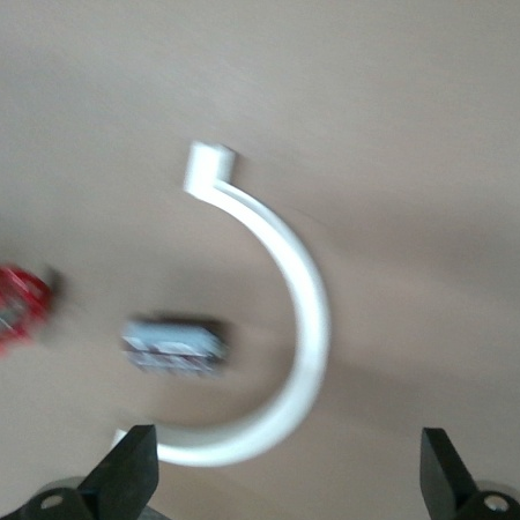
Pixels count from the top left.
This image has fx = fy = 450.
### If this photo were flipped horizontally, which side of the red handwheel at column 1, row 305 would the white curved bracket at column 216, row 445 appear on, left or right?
Left

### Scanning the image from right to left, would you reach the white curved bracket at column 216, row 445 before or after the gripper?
After

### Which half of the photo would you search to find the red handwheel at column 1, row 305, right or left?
Left

